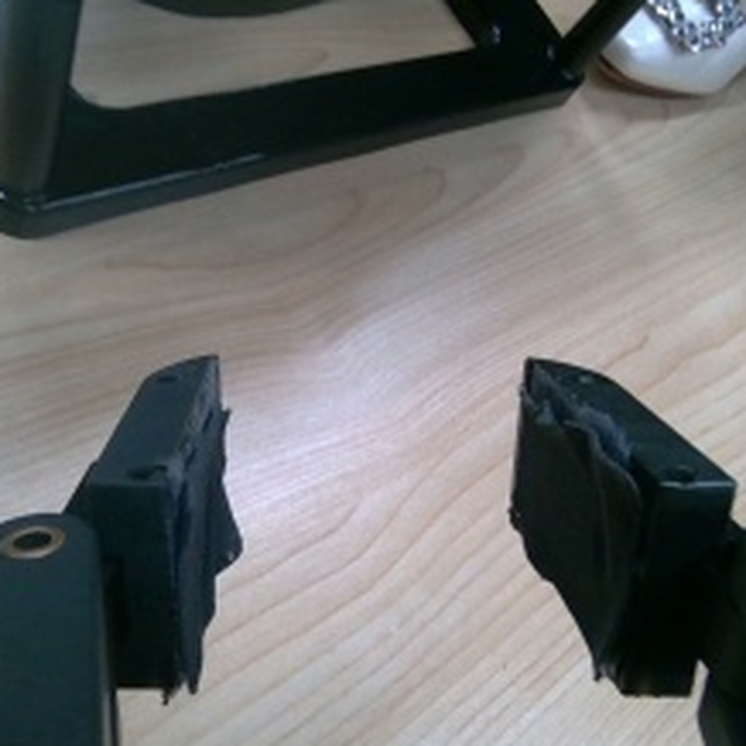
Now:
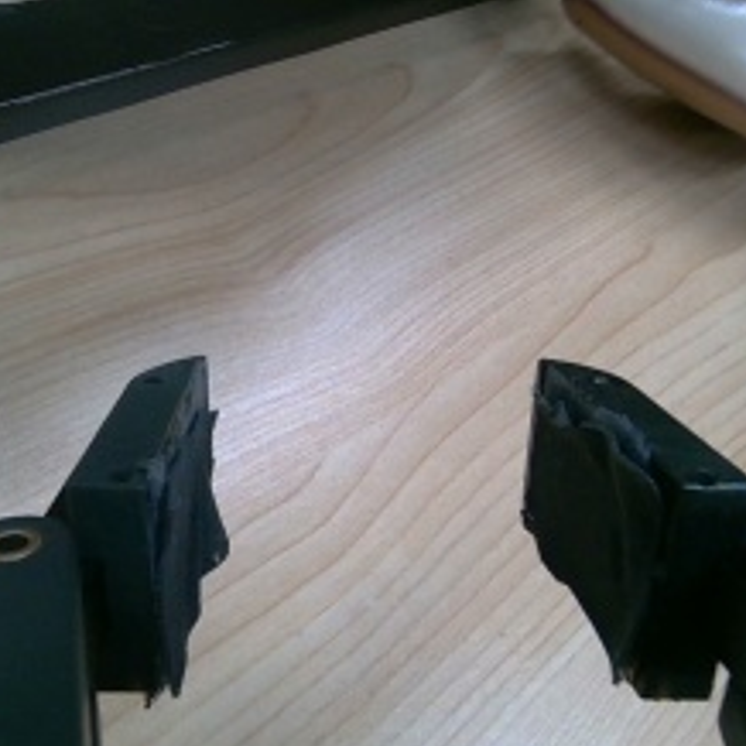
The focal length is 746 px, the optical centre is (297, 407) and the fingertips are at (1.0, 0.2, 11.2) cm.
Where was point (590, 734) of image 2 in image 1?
out of view
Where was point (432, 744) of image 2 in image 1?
out of view
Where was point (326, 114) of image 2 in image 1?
[372, 209]
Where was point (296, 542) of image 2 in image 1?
[332, 573]
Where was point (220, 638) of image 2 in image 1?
[264, 650]
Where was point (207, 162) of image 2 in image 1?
[271, 245]
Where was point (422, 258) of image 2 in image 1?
[448, 337]
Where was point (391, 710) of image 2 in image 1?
[408, 722]
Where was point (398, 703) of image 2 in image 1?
[414, 717]
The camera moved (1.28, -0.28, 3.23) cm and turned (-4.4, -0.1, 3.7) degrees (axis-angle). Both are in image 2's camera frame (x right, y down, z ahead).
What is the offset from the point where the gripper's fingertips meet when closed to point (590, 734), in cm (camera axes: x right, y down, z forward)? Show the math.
In image 1: out of view, so can't triangulate
Estimated depth ≈ 18.8 cm
Right of the camera = (x - centre x) × depth / focal length = (590 - 297) × 18.8 / 746 = 7.4 cm
Down from the camera = (y - centre y) × depth / focal length = (734 - 407) × 18.8 / 746 = 8.2 cm
Offset = (right, down, depth) - fingertips = (7.4, 8.2, 18.8) - (1.0, 0.2, 11.2) = (6.4, 8.0, 7.6) cm
Between the fingers? no
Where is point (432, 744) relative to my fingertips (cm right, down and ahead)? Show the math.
In image 1: out of view, so can't triangulate
Estimated depth ≈ 17.2 cm
Right of the camera = (x - centre x) × depth / focal length = (432 - 297) × 17.2 / 746 = 3.1 cm
Down from the camera = (y - centre y) × depth / focal length = (744 - 407) × 17.2 / 746 = 7.8 cm
Offset = (right, down, depth) - fingertips = (3.1, 7.8, 17.2) - (1.0, 0.2, 11.2) = (2.1, 7.6, 6.0) cm
Between the fingers? no
